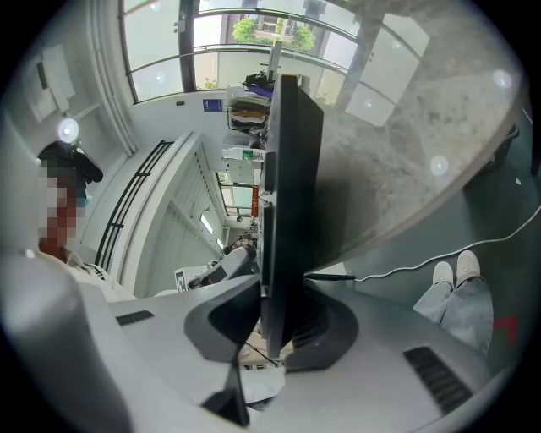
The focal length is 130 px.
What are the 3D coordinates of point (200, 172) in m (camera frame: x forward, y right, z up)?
(3.581, -2.245, 1.172)

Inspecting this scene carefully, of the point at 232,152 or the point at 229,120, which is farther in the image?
the point at 229,120

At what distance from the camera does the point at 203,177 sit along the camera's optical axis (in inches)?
149.15

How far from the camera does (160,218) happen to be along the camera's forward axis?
1734mm

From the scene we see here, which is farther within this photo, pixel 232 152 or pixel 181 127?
pixel 181 127

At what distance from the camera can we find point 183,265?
8.962 ft

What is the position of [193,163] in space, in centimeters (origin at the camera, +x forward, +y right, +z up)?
(310.8, -219.6, 130.7)

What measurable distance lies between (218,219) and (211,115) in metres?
3.273

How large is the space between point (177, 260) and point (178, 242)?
0.432 metres

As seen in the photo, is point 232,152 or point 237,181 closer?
point 232,152

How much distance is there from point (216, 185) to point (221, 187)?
0.636 feet

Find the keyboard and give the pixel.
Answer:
(292,195)

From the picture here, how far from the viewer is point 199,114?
2.303 meters

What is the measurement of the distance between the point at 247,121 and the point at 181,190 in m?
2.204

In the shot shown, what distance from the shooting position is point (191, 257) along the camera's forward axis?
10.506 ft

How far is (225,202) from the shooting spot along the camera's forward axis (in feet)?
14.504

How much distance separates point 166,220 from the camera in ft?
7.213

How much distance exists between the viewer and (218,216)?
4.426 m
